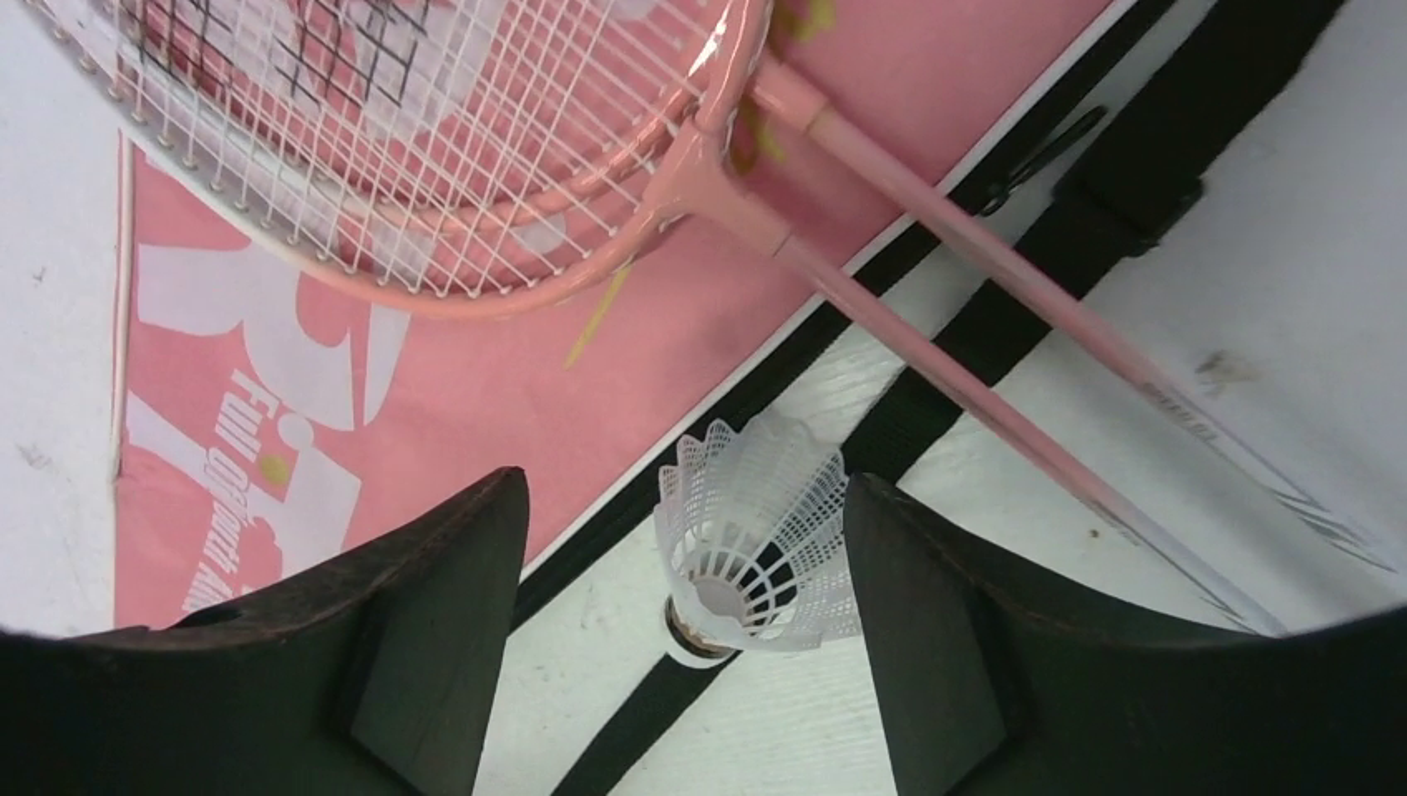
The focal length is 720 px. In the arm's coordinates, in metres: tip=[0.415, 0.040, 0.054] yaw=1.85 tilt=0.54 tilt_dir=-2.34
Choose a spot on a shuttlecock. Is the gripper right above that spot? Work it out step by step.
Shuttlecock: pixel (754, 538)
Where the gripper would land: (739, 393)
Error right in the image ~ 0.005 m
Error up in the image ~ -0.048 m
Image right, in the arm's axes = (cos(yaw), sin(yaw)) = (cos(1.85), sin(1.85)) = (-0.276, 0.961)
Image up, in the arm's axes = (-sin(yaw), cos(yaw)) = (-0.961, -0.276)
Move = error right * image right + error up * image up = 0.005 * (-0.276, 0.961) + (-0.048) * (-0.961, -0.276) = (0.045, 0.018) m
Target = tip + move = (0.415, 0.040) + (0.045, 0.018) = (0.460, 0.058) m
Length of the move = sqrt(0.045**2 + 0.018**2) = 0.048 m
Lined up (within 0.02 m)? 0.048 >= 0.02, so no
